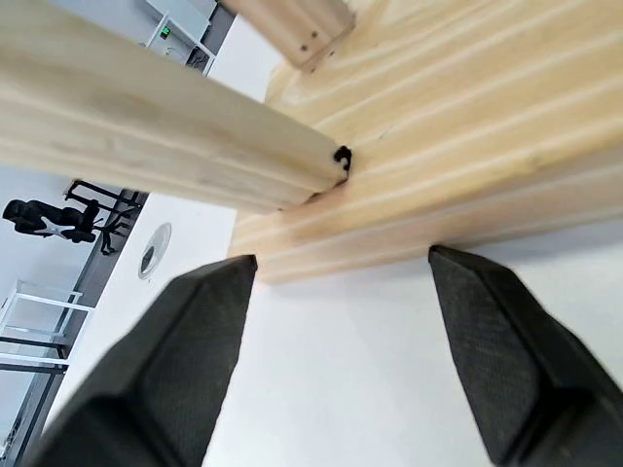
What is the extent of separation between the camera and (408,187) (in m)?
0.085

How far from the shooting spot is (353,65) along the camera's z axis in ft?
0.435

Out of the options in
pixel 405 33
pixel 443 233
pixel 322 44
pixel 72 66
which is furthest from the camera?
pixel 322 44

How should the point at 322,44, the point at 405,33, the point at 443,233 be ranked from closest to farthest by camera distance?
the point at 443,233
the point at 405,33
the point at 322,44

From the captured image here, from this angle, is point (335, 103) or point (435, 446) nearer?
point (435, 446)

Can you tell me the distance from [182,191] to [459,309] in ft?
0.298

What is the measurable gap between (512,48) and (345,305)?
92mm

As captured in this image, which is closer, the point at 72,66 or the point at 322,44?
the point at 72,66

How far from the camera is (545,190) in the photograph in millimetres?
69

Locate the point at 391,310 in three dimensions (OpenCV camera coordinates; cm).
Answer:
(2.1, 2.1, 10.1)

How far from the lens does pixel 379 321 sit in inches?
4.03

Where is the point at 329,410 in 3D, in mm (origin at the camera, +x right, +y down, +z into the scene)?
(0, 59, 108)

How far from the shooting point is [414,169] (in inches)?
3.39

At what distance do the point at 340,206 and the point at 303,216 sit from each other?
0.061 ft

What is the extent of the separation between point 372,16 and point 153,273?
0.257 meters

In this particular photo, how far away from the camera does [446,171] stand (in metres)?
0.079

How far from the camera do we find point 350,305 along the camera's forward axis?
110 millimetres

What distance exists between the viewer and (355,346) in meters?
0.106

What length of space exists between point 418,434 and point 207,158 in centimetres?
9.7

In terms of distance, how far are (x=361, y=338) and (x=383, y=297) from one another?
0.017 meters

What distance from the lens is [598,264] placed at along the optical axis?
7.1 centimetres

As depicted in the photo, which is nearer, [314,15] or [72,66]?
[72,66]

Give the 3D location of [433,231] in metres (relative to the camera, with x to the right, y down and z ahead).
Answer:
(0.031, -0.005, 0.087)
